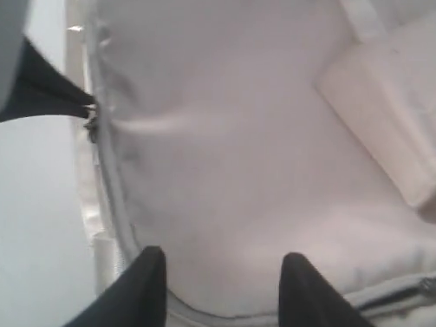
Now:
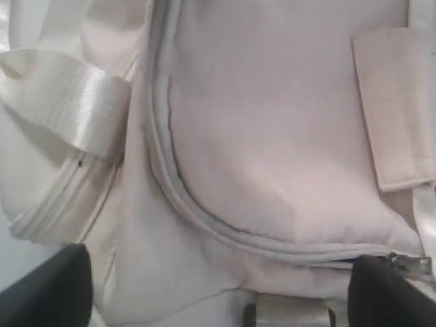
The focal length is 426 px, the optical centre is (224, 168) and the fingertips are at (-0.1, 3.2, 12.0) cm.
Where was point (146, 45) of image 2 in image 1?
[107, 211]
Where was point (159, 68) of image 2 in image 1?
[119, 222]
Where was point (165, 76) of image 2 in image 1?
[126, 225]
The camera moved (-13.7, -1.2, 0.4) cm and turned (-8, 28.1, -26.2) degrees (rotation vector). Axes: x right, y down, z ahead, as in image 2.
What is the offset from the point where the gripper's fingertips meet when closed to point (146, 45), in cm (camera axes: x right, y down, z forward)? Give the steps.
In image 1: (107, 211)
Lens distortion: small
With the camera's turn undone = (107, 211) rotated by (8, -28.1, 26.2) degrees = (-167, 23)
Parallax in x = -167 - 146 = -313 px
Pixels from centre = -167 - 224 = -391 px
Depth = (focal length * move right - pixels from centre * move ahead) / parallax = (426 * (-13.7) - (-391) * 0.4) / (-313) = (-5836.2 - (-156.4)) / (-313) = -5679.8 / (-313) = 18.1 cm
Right of the camera = (x - centre x) * depth / focal length = (146 - 224) * 18.1 / 426 = -3.3 cm
Down from the camera = (y - centre y) * depth / focal length = (45 - 168) * 18.1 / 426 = -5.2 cm
Offset = (right, down, depth) - fingertips = (-3.3, -5.2, 18.1) - (-0.1, 3.2, 12.0) = (-3.2, -8.4, 6.1) cm
Between the fingers? no
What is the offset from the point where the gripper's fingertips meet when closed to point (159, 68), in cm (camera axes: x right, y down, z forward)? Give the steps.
In image 1: (119, 222)
Lens distortion: small
With the camera's turn undone = (119, 222) rotated by (8, -28.1, 26.2) degrees = (-154, 44)
Parallax in x = -154 - 159 = -313 px
Pixels from centre = -154 - 224 = -378 px
Depth = (focal length * move right - pixels from centre * move ahead) / parallax = (426 * (-13.7) - (-378) * 0.4) / (-313) = (-5836.2 - (-151.2)) / (-313) = -5685 / (-313) = 18.2 cm
Right of the camera = (x - centre x) * depth / focal length = (159 - 224) * 18.2 / 426 = -2.8 cm
Down from the camera = (y - centre y) * depth / focal length = (68 - 168) * 18.2 / 426 = -4.3 cm
Offset = (right, down, depth) - fingertips = (-2.8, -4.3, 18.2) - (-0.1, 3.2, 12.0) = (-2.7, -7.5, 6.2) cm
Between the fingers? no
